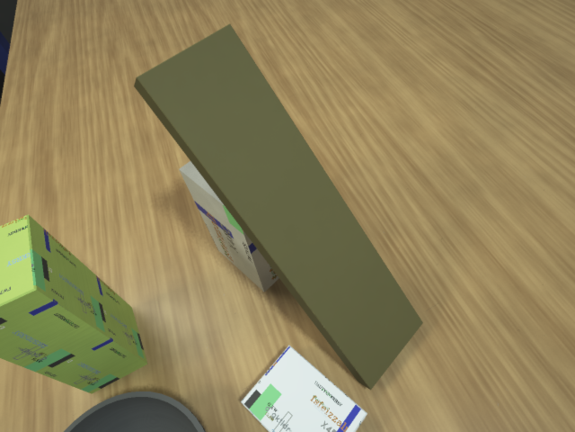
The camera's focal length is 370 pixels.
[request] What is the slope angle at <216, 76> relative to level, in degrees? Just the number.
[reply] 47
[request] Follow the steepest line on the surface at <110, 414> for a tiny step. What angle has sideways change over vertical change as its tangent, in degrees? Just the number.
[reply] 18
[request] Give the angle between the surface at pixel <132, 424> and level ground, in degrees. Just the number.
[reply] 53
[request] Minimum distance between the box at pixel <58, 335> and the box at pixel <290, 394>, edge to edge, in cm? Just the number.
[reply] 8.9
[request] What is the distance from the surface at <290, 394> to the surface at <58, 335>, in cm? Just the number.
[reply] 15.5
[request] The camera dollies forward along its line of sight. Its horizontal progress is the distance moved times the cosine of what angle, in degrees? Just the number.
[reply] 53
